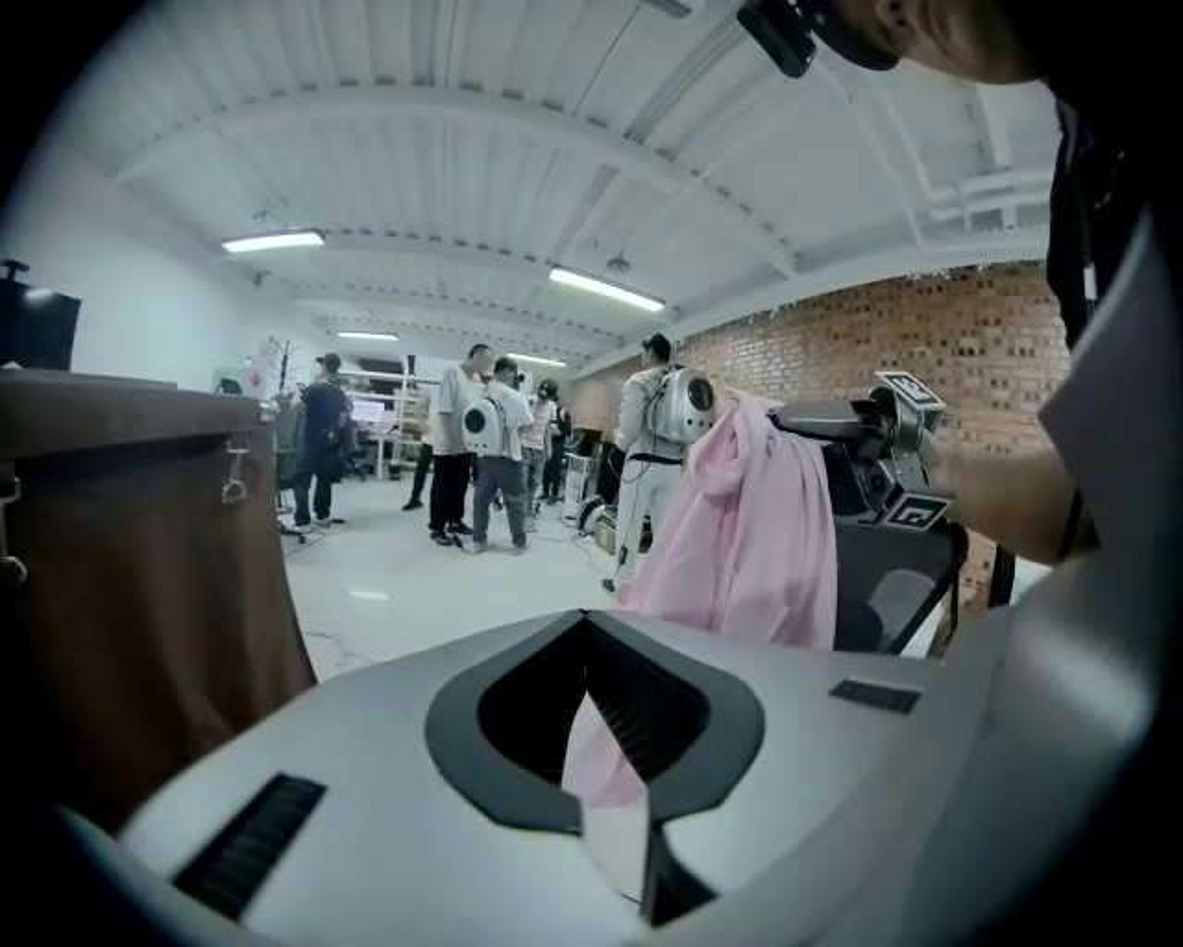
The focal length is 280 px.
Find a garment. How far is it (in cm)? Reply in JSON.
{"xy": [503, 474], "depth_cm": 224.1}
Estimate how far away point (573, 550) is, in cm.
261.8
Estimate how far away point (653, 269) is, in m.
2.60
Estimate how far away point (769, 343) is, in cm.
219.6
